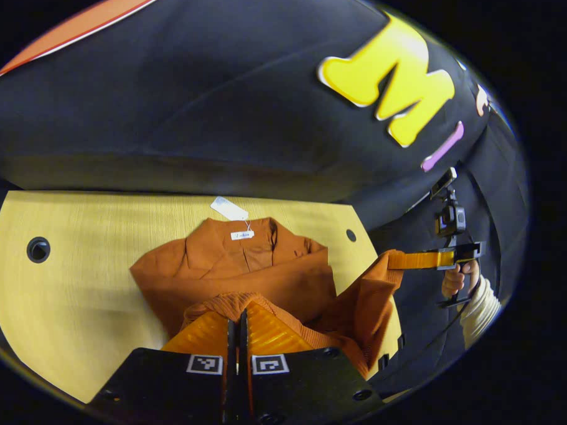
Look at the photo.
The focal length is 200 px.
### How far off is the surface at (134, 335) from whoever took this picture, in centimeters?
18 cm.

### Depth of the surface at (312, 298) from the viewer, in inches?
16 in.

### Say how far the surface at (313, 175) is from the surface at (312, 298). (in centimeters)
31 cm.

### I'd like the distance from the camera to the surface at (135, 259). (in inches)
10 in.

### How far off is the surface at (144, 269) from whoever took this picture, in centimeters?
25 cm.

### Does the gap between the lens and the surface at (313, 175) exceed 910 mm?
No.

